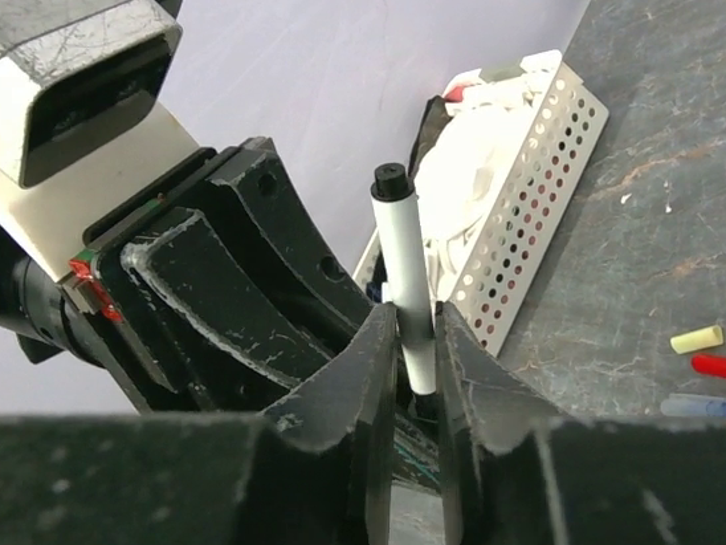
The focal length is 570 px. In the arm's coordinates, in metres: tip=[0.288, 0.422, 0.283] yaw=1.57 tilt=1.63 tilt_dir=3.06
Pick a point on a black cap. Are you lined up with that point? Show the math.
Black cap: pixel (391, 187)
Spot straight below the gripper: (416, 312)
Gap right in the picture ~ 0.026 m (measured in the arm's xy plane; from this camera angle, the point appears left of the landing spot)
Gap up in the picture ~ 0.005 m
Picture right, in the arm's axes = (cos(yaw), sin(yaw)) = (cos(1.57), sin(1.57)) = (0.001, 1.000)
Picture up, in the arm's axes = (-sin(yaw), cos(yaw)) = (-1.000, 0.001)
Move = gap right * picture right + gap up * picture up = 0.026 * (0.001, 1.000) + 0.005 * (-1.000, 0.001) = (-0.005, 0.026) m
Target = tip + move = (0.288, 0.422) + (-0.005, 0.026) = (0.283, 0.448) m
Length of the move = sqrt((-0.005)**2 + 0.026**2) = 0.026 m
Lined up (within 0.02 m)? 0.026 >= 0.02, so no
